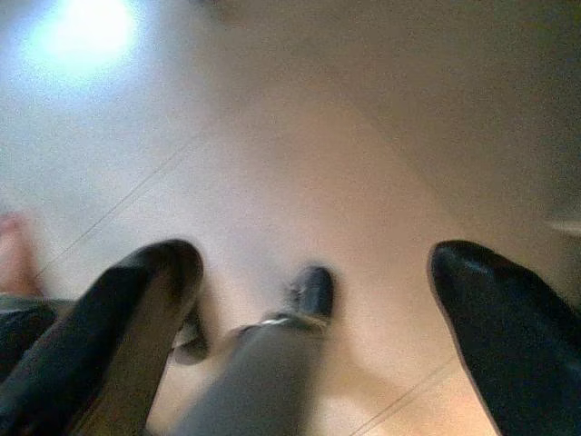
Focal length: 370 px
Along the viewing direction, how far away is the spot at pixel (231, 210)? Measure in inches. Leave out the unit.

25.4

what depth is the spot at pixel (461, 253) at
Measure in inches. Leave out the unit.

3.3

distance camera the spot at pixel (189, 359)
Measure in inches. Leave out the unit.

23.9

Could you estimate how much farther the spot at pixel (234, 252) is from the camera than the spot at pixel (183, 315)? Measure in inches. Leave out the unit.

21.5

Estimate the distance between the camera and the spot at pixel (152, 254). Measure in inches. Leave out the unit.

3.2

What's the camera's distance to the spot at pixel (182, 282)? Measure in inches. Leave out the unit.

3.6

